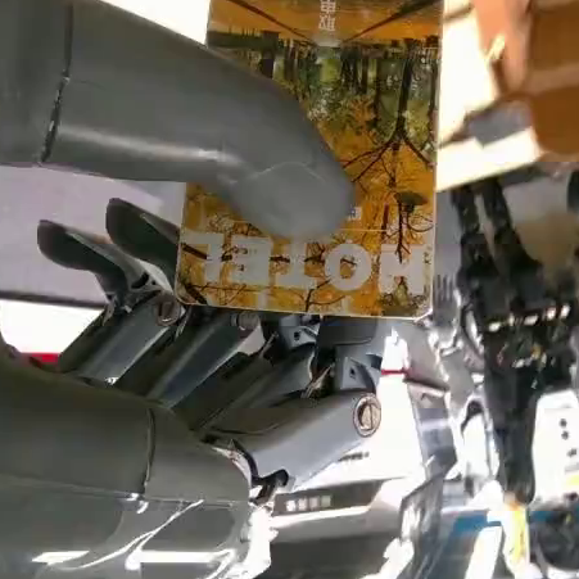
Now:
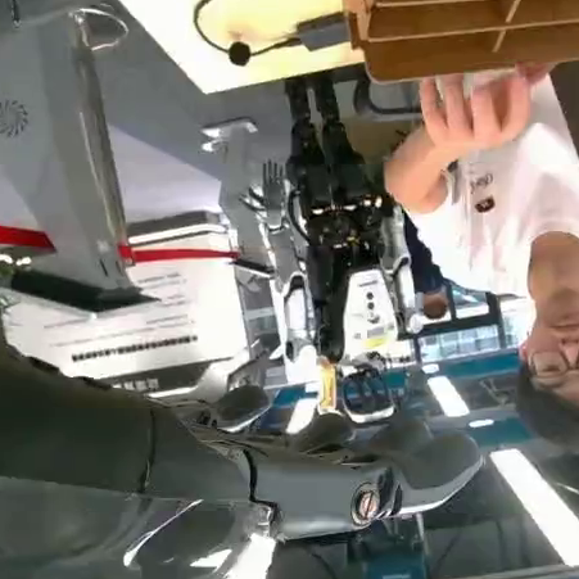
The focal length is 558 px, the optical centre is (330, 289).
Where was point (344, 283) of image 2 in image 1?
[531, 407]
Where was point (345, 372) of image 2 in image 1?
[540, 518]
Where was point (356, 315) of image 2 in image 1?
[547, 446]
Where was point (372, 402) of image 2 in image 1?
[577, 557]
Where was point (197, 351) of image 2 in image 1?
[367, 468]
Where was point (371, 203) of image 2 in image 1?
[556, 314]
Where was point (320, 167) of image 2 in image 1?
[494, 278]
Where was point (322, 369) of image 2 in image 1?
[510, 509]
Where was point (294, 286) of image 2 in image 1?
[472, 412]
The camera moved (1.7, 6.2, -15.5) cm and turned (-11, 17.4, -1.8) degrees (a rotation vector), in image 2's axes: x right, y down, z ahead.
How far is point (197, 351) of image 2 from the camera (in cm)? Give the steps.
In image 1: (367, 468)
Lens distortion: small
Corrected for the turn = (367, 468) rotated by (11, -17.4, 1.8) degrees = (193, 356)
Parallax in y = 356 - 351 = 5 px, too small to triangulate
Depth ≈ 647.8 cm
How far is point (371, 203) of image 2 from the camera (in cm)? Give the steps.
In image 1: (556, 314)
Lens distortion: small
Corrected for the turn = (556, 314) rotated by (11, -17.4, 1.8) degrees = (377, 212)
Parallax in y = 212 - 203 = 9 px, too small to triangulate
Depth ≈ 243.4 cm
